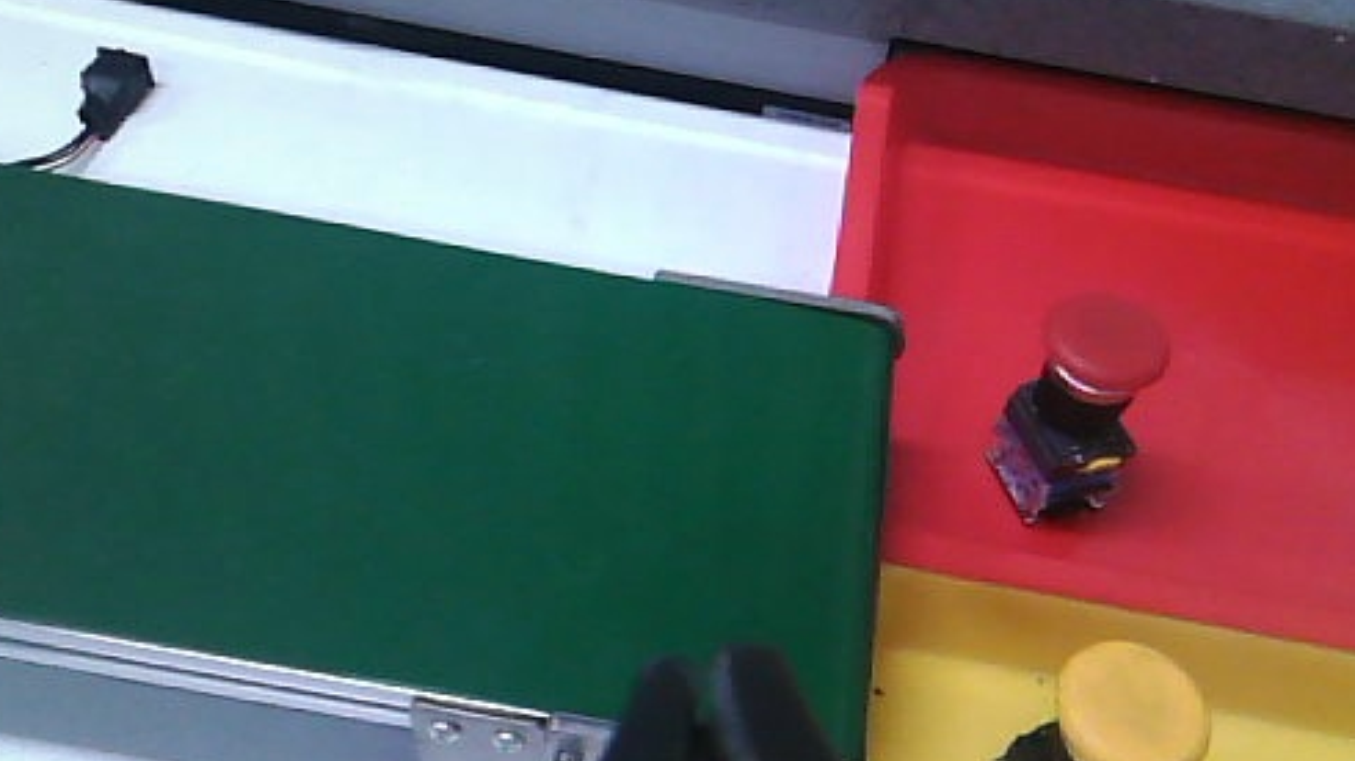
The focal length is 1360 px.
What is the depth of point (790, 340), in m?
0.411
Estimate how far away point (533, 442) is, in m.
0.380
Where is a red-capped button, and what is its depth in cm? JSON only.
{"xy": [1105, 340], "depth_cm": 41.3}
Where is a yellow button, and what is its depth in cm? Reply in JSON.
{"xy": [1135, 723], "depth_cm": 33.4}
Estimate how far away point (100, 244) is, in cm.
41.0
